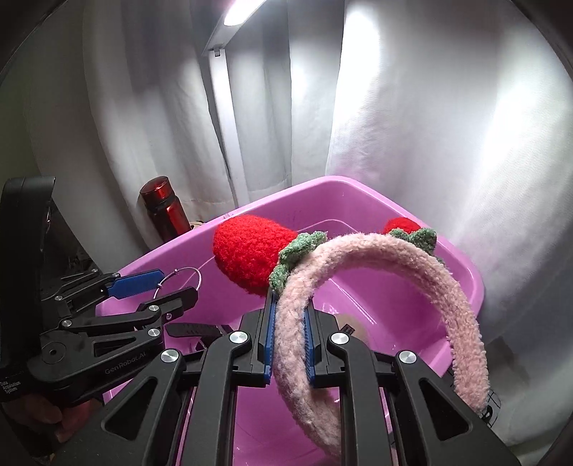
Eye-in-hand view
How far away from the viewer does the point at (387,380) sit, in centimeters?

Close to 6.3 cm.

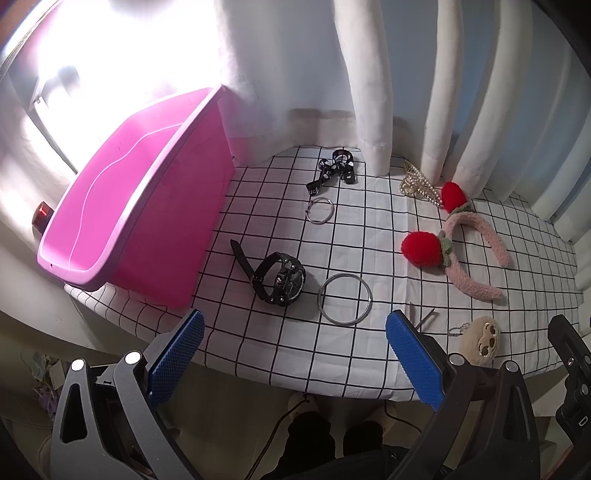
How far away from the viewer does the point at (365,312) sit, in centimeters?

Close to 27.5 cm.

